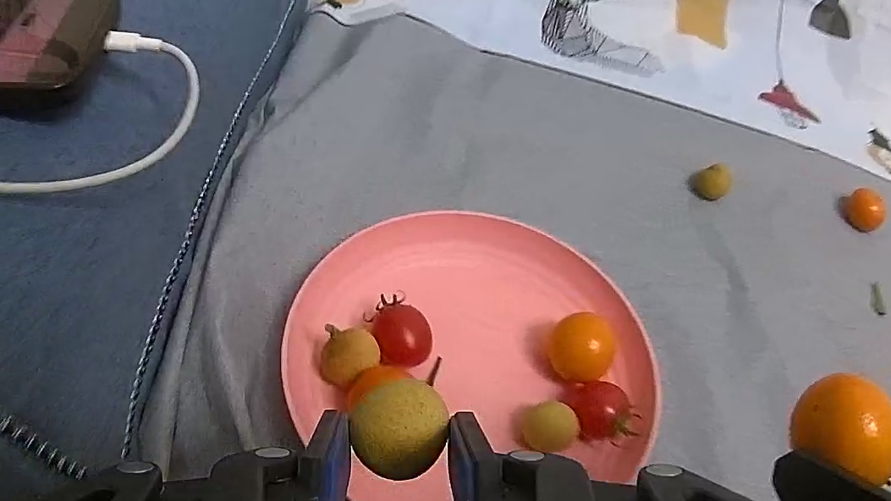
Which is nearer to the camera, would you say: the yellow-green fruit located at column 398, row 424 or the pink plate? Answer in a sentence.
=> From the camera's viewpoint, the closer of the yellow-green fruit located at column 398, row 424 and the pink plate is the yellow-green fruit.
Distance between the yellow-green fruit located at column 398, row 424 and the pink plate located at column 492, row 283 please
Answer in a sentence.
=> The segment joining the yellow-green fruit located at column 398, row 424 and the pink plate located at column 492, row 283 has a length of 0.233 meters.
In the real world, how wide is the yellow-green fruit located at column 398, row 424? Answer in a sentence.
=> The yellow-green fruit located at column 398, row 424 measures 0.023 meters across.
